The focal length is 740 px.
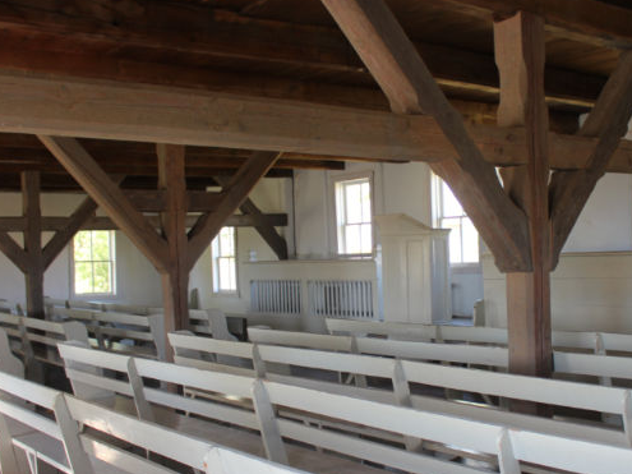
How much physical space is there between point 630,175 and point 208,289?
9360 millimetres

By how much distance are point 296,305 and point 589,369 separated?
8.26 m

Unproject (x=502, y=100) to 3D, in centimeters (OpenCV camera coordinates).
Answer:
(110, -80, 432)

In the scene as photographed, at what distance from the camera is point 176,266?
672cm

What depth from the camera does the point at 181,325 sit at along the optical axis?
655cm

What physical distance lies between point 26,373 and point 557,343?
5761 mm

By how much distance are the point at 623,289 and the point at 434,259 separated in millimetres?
2376

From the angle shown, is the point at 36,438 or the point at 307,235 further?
the point at 307,235

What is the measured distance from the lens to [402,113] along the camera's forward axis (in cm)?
373

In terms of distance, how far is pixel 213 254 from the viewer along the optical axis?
15353 millimetres

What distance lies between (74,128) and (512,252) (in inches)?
94.8

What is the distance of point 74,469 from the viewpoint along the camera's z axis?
2924 mm

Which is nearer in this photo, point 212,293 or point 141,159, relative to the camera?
point 141,159

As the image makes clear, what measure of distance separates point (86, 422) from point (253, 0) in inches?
110

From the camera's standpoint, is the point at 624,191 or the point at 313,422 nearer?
the point at 313,422

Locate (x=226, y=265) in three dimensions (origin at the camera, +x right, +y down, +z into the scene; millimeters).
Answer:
(-1765, 571, 15079)

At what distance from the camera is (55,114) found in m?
2.84

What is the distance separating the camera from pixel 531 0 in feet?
13.4

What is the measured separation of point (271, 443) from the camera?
270 cm

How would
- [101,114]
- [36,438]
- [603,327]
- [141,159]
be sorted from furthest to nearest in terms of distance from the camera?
1. [141,159]
2. [603,327]
3. [36,438]
4. [101,114]

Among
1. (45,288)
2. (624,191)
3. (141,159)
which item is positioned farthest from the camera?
(45,288)

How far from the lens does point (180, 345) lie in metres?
5.31

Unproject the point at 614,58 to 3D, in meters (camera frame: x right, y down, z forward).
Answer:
(2.47, -1.48, 5.99)
